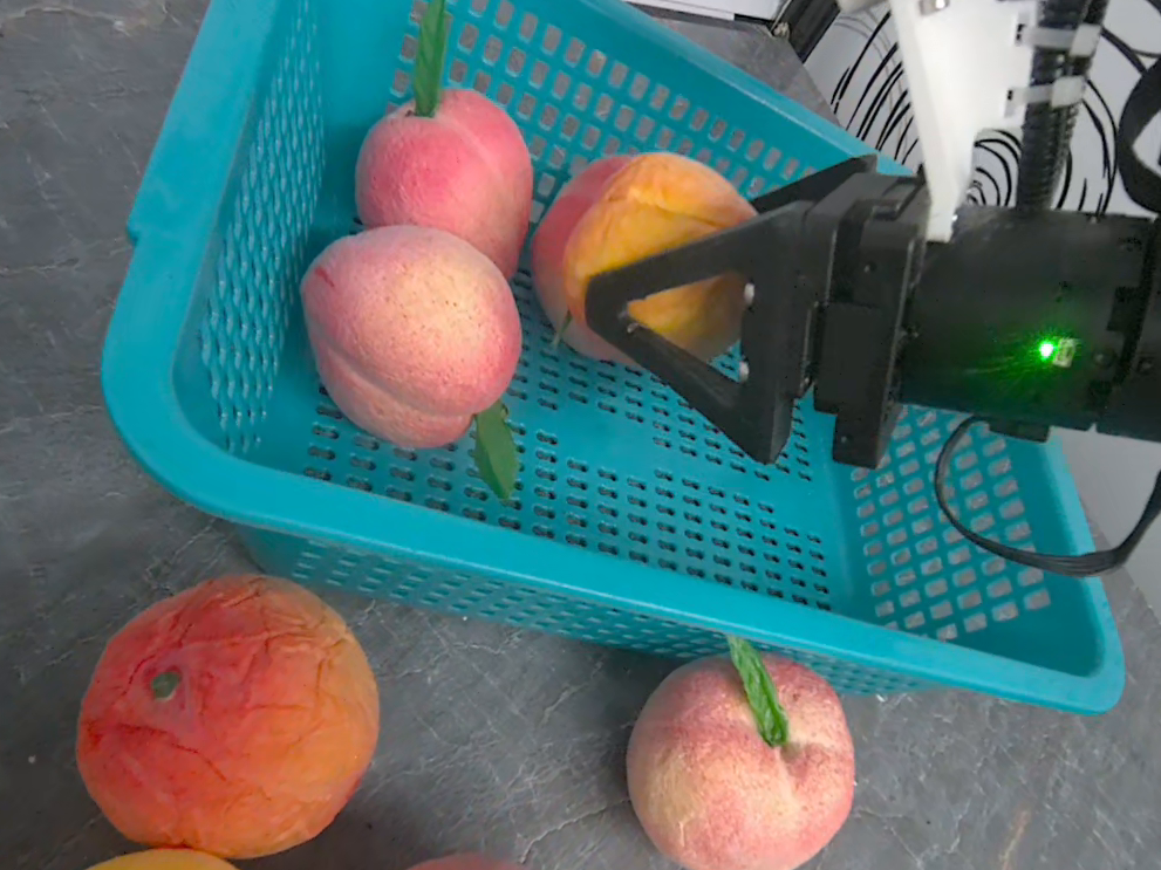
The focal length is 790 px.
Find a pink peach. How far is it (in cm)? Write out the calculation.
Position in the image: (405, 301)
Endpoints: (318, 363), (516, 306)
Size in pixels = sqrt((516 - 318)**2 + (363 - 306)**2) = 206 px
Actual size ~ 7.0 cm
Distance from the camera = focal length * actual size / size in pixels = 790 * 7.0 / 206 = 26.8 cm
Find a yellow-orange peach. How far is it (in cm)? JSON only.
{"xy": [648, 204], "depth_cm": 25.4}
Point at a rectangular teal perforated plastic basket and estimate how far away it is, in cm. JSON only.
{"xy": [374, 526], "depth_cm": 18.2}
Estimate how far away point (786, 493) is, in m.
0.413
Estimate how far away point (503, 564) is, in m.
0.194
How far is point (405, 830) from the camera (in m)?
0.260
